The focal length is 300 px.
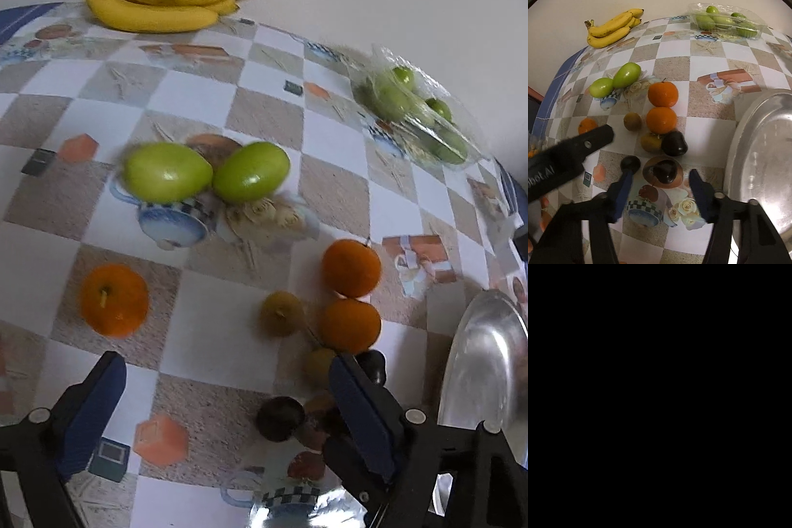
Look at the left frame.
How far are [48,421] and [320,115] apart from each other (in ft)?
0.975

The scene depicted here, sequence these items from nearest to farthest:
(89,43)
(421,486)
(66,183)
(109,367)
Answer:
(421,486) → (109,367) → (66,183) → (89,43)

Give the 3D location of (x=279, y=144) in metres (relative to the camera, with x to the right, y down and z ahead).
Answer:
(0.014, -0.096, 0.226)

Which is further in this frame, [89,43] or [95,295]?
[89,43]

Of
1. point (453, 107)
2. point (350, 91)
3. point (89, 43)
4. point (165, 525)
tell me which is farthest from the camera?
point (453, 107)

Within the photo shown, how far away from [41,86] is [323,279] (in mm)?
293

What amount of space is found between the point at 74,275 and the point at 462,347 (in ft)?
1.030

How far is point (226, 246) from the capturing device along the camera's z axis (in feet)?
0.599

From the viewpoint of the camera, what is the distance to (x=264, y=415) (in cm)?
14.1

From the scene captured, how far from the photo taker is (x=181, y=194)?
0.538 ft

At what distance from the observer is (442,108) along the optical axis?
0.326 metres

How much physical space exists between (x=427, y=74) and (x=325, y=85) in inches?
7.25

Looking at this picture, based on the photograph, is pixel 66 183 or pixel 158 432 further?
pixel 66 183

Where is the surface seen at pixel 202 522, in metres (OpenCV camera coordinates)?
(-0.029, 0.145, 0.118)

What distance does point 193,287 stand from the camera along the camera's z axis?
0.166m

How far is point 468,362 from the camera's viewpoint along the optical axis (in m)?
0.223

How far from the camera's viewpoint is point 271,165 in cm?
17.7

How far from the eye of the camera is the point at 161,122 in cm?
19.9

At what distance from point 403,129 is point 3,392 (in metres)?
0.435

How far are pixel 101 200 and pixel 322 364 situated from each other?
0.166 meters

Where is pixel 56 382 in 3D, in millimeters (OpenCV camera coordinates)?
(-109, 63, 121)

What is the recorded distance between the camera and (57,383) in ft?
0.396

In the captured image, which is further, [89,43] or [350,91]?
[350,91]
